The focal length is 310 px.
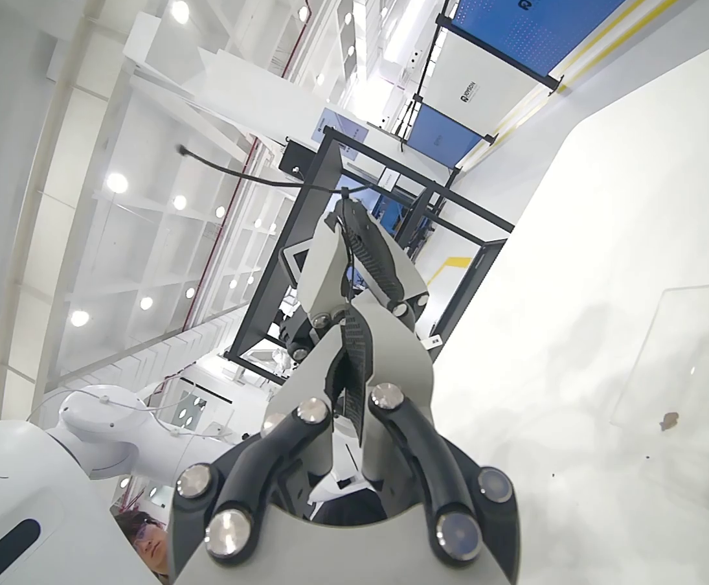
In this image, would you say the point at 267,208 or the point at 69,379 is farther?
the point at 267,208

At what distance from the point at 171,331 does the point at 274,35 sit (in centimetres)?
421.4

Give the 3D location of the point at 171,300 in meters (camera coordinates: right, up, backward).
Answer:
(-2.607, -0.135, -4.375)

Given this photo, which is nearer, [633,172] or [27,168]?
[633,172]

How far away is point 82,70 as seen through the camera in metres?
2.176

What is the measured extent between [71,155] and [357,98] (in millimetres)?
4184

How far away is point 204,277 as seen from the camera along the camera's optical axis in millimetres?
4707

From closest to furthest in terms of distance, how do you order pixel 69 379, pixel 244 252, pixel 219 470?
1. pixel 219 470
2. pixel 69 379
3. pixel 244 252

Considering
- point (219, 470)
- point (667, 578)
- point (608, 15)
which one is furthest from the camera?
point (608, 15)

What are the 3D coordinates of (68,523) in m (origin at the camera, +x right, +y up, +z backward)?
(-0.295, -0.237, -0.288)

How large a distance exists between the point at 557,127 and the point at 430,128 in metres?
2.206

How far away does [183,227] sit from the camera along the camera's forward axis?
403.9 cm

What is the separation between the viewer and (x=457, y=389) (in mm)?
471

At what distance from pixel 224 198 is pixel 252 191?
410mm

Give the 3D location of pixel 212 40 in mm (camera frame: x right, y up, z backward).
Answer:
(-1412, 2474, -2993)

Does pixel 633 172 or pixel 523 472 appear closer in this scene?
pixel 523 472

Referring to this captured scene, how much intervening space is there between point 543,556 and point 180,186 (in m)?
4.368

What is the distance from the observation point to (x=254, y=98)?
3045mm

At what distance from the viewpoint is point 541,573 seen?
0.679ft

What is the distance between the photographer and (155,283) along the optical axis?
396.6 cm

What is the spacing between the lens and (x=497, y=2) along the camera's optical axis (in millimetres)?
2011

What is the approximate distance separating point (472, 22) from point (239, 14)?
94.94 inches

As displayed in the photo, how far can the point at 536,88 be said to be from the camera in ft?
8.913
